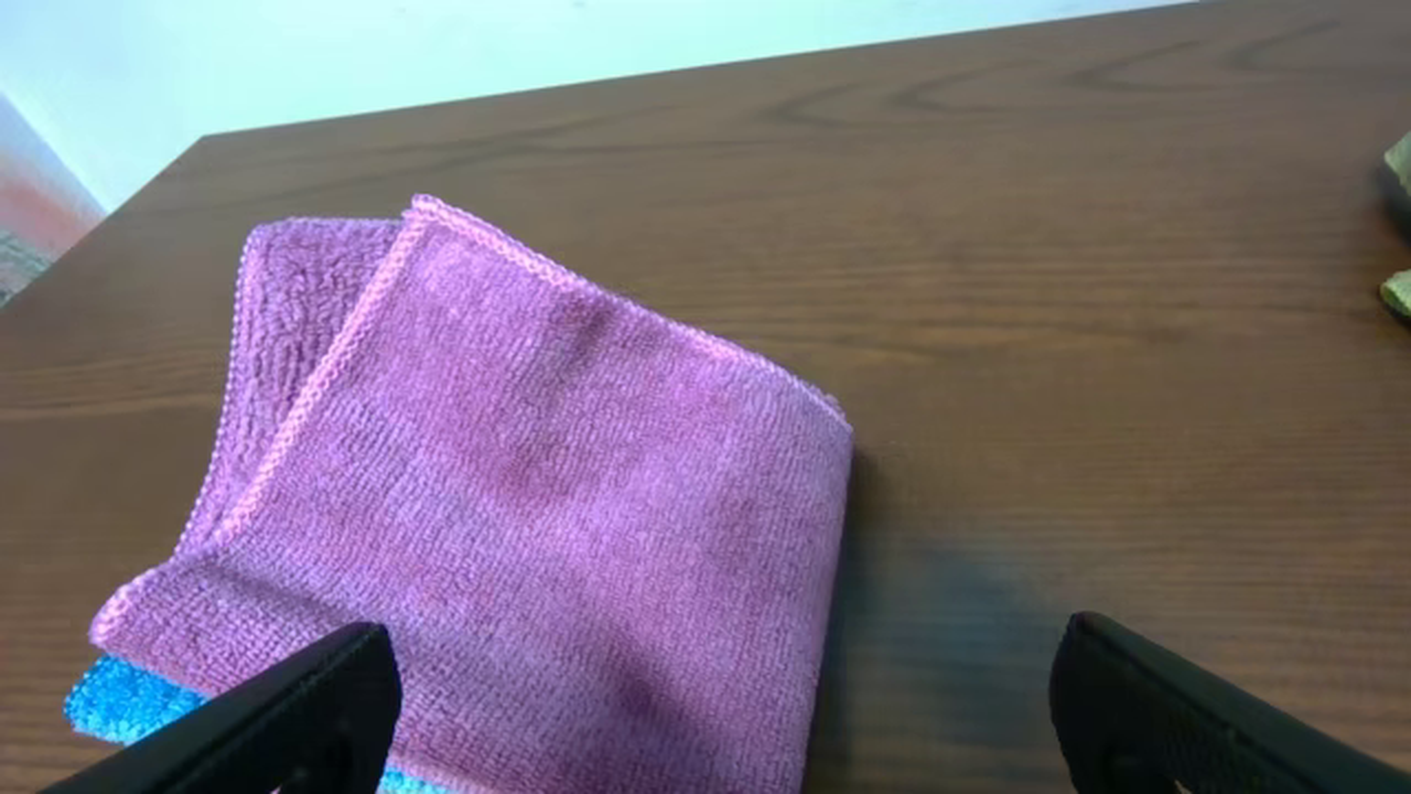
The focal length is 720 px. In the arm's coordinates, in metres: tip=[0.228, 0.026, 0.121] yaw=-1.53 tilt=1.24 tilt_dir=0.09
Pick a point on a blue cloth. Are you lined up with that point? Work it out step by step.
Blue cloth: at (124, 704)
Going straight down, the gripper lands: below the picture
Offset right in the picture ≈ -0.149 m
Offset up in the picture ≈ 0.023 m
Picture right, in the arm's axes = (cos(yaw), sin(yaw)) = (cos(-1.53), sin(-1.53)) = (0.041, -0.999)
Picture up, in the arm's axes = (-sin(yaw), cos(yaw)) = (0.999, 0.041)
Move = offset right · picture right + offset up · picture up = -0.149 · (0.041, -0.999) + 0.023 · (0.999, 0.041) = (0.017, 0.150) m
New position = tip + move = (0.228, 0.026) + (0.017, 0.150) = (0.245, 0.176) m
Distance to move = √(0.017² + 0.150²) = 0.151 m
Lined up (within 0.02 m)? 0.151 ≥ 0.02, so no
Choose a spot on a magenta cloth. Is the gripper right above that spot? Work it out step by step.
Magenta cloth: at (525, 477)
Going straight down, the gripper lands: below the picture
Offset right in the picture ≈ -0.050 m
Offset up in the picture ≈ 0.065 m
Picture right, in the arm's axes = (cos(yaw), sin(yaw)) = (cos(-1.53), sin(-1.53)) = (0.041, -0.999)
Picture up, in the arm's axes = (-sin(yaw), cos(yaw)) = (0.999, 0.041)
Move = offset right · picture right + offset up · picture up = -0.050 · (0.041, -0.999) + 0.065 · (0.999, 0.041) = (0.063, 0.053) m
New position = tip + move = (0.228, 0.026) + (0.063, 0.053) = (0.291, 0.079) m
Distance to move = √(0.063² + 0.053²) = 0.082 m
Lined up (within 0.02 m)? 0.082 ≥ 0.02, so no
